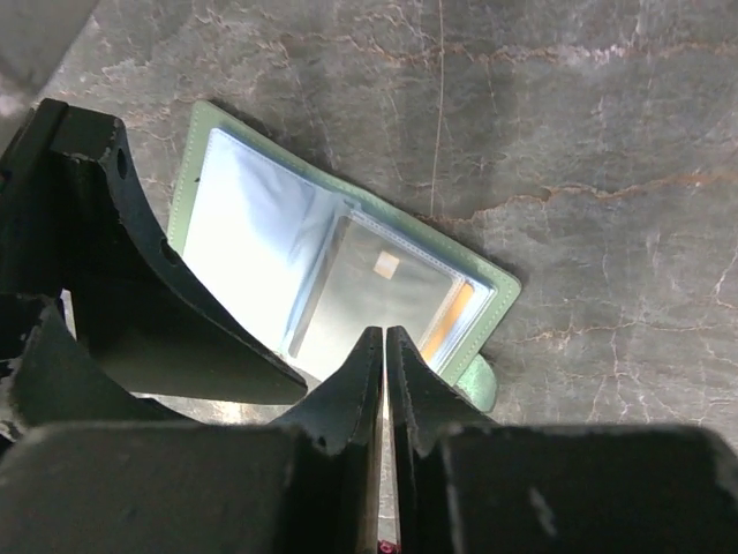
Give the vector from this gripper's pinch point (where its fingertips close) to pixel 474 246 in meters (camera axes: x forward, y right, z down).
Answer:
(0.052, 0.038, -0.030)

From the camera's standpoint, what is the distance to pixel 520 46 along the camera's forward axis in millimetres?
165

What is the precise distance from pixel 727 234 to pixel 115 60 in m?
0.26

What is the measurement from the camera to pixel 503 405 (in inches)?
9.00

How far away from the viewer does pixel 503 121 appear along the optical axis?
177mm

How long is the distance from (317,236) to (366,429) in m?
0.16

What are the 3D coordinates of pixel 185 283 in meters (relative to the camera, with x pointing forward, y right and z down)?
(0.151, -0.055, 0.002)

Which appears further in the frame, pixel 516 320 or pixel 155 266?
pixel 516 320

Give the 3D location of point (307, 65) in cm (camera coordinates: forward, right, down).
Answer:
(19.5, -2.4, -8.3)

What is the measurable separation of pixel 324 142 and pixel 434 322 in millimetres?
90

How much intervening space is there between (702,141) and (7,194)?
0.19m

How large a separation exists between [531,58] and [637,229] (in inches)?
2.80

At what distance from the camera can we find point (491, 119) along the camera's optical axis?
7.02 inches

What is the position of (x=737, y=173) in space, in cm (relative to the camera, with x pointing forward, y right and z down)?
(15.6, 12.0, -3.4)

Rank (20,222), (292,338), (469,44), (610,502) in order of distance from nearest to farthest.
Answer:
1. (610,502)
2. (20,222)
3. (469,44)
4. (292,338)

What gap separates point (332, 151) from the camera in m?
0.21

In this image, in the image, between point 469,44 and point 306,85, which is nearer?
point 469,44

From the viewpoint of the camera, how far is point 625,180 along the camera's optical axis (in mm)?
170

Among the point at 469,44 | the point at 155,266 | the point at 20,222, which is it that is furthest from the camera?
the point at 469,44

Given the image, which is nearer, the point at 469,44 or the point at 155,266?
the point at 155,266

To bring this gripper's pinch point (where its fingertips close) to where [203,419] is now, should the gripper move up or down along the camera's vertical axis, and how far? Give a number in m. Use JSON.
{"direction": "down", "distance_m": 0.072}

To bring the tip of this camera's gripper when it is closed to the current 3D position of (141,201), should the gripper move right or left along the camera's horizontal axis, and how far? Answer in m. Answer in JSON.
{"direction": "left", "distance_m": 0.068}

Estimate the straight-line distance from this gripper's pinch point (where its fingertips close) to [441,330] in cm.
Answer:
7.8

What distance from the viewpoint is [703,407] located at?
193mm

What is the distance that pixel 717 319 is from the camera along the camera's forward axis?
0.18m

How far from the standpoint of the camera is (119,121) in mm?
127

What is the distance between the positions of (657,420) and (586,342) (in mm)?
47
